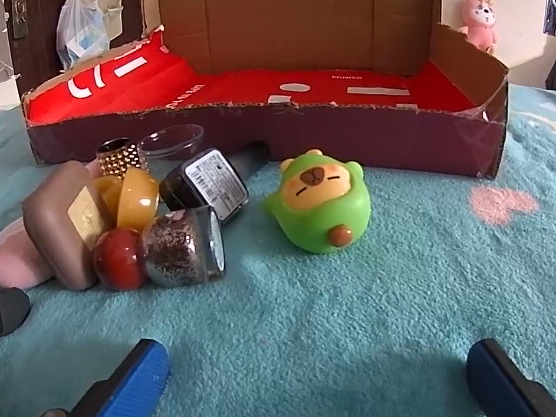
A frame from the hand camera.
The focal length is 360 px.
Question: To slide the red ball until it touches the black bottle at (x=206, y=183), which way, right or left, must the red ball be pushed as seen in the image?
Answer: right

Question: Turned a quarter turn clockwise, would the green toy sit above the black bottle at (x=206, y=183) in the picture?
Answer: no

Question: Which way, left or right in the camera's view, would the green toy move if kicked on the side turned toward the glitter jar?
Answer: right

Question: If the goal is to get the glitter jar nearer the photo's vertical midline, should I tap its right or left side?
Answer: left

